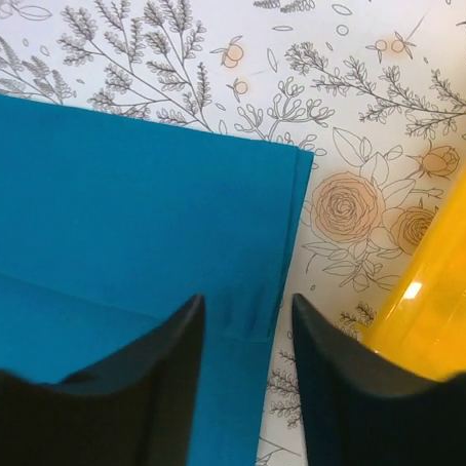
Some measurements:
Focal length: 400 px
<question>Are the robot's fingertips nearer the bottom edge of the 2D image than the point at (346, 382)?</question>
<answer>No.</answer>
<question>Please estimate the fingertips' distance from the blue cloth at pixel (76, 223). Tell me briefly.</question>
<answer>The fingertips are 5.3 inches from the blue cloth.</answer>
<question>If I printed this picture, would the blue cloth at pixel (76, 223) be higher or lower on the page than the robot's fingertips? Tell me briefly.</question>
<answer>The blue cloth at pixel (76, 223) is higher in the picture.</answer>
